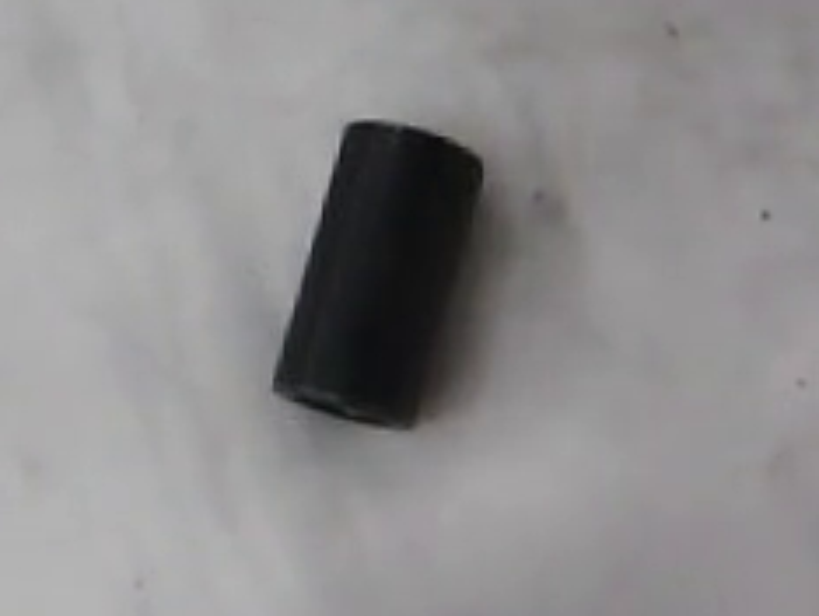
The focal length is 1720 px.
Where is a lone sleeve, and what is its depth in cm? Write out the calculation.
Location: (379, 267)
Endpoints: (344, 419), (416, 131)
Span in pixels = √((416 - 344)² + (419 - 131)²) = 297 px
True span ≈ 3.5 cm
Depth = focal length · true span / span in pixels = 1720 · 3.5 / 297 = 20.3 cm
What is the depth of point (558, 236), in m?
0.214
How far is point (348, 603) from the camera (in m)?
0.208
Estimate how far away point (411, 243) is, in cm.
19.9
